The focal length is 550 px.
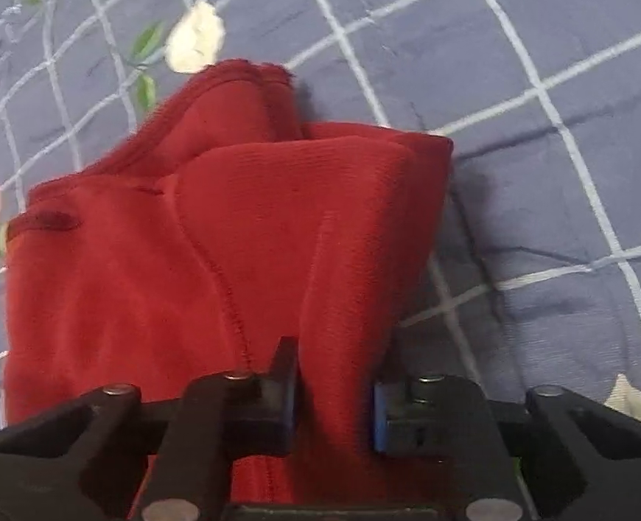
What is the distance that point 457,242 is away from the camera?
183mm

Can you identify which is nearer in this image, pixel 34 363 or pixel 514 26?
pixel 514 26

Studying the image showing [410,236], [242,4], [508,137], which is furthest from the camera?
[242,4]

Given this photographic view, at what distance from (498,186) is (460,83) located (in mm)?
43

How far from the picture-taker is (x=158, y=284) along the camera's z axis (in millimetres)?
196

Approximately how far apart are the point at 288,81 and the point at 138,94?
12.1 cm

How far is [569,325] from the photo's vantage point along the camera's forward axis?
159mm

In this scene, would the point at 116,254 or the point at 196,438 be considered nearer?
the point at 196,438

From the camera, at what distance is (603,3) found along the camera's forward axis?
161 millimetres

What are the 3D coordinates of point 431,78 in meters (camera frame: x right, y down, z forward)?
(0.042, -0.068, 0.197)

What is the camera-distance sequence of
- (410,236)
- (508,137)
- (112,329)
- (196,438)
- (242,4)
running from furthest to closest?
1. (242,4)
2. (112,329)
3. (508,137)
4. (410,236)
5. (196,438)

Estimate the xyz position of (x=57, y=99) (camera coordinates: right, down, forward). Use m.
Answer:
(-0.186, -0.111, 0.345)

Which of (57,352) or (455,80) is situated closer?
(455,80)

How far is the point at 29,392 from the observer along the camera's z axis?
21.2 centimetres

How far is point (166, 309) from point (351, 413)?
0.310 feet

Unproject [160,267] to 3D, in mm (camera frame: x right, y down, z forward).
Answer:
(-59, 3, 197)

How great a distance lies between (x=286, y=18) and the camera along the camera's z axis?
0.788ft

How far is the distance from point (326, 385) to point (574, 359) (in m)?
0.084

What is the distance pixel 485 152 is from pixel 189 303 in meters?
0.115

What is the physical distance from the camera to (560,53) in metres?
0.169

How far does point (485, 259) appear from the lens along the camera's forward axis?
17.7 cm

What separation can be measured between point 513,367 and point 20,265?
0.232 m

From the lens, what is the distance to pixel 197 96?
0.688 feet
